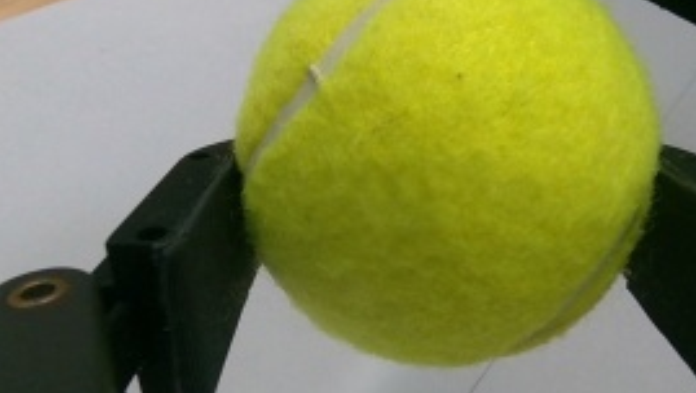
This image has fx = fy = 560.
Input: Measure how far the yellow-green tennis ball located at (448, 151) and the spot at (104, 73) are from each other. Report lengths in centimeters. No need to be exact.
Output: Estimated: 27 cm.
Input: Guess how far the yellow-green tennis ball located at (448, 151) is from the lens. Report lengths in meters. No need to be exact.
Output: It's roughly 0.07 m from the lens.
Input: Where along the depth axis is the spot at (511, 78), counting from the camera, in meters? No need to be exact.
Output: Close to 0.07 m.
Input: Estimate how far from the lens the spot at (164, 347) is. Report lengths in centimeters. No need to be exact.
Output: Roughly 8 cm.
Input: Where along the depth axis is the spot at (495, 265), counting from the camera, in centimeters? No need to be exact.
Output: 8 cm from the camera.
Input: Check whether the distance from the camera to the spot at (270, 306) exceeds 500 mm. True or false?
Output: False
